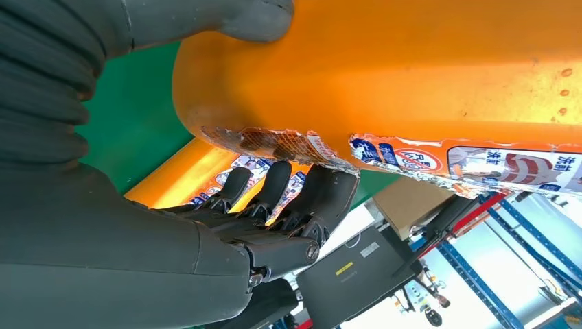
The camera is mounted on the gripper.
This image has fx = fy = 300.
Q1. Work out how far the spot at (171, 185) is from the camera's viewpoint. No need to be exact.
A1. Around 27 cm.

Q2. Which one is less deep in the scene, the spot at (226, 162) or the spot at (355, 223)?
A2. The spot at (226, 162).

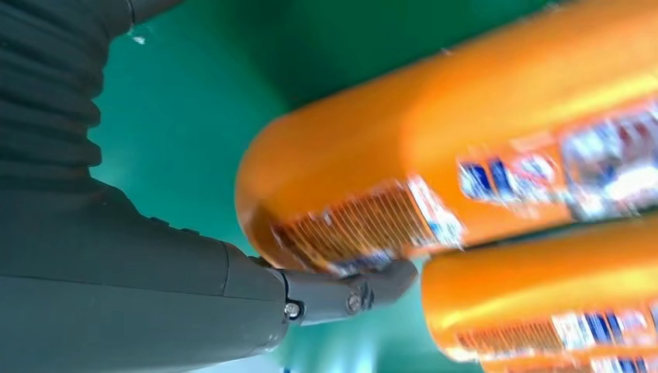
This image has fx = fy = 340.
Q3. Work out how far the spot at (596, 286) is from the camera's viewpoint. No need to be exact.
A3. Around 19 cm.

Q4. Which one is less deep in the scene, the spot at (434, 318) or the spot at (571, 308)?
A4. The spot at (571, 308).

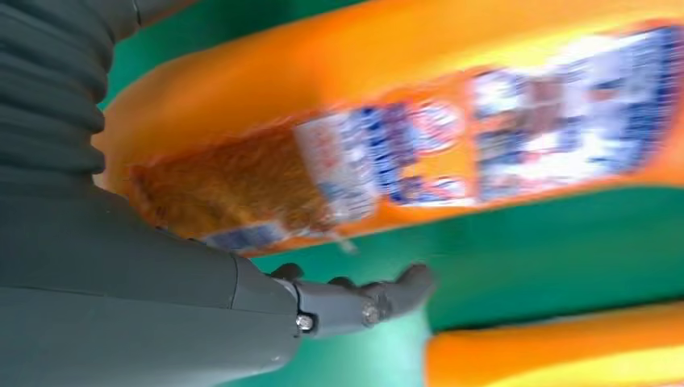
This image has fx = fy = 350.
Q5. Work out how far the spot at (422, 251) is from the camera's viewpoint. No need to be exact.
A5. Around 23 cm.

